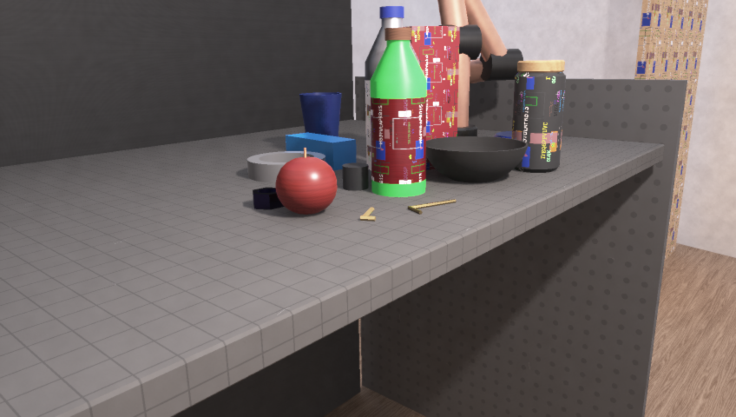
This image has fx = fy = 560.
**Given the hex key near 430,204 and the block near 325,147, return the one farther from the camera.**
The block.

**Depth reading at the bottle near 398,119?**
617 mm.

**camera to the cap near 355,176 distance pls**
669 mm.

**The spot at pixel 269,93 and the spot at pixel 116,217: which is further from the camera?**
The spot at pixel 269,93.

**For this photo, is the spot at pixel 313,27 or the spot at pixel 382,110 closer to the camera?**
The spot at pixel 382,110.

**between the spot at pixel 84,352 and the spot at pixel 513,60 which is further from camera**
The spot at pixel 513,60.

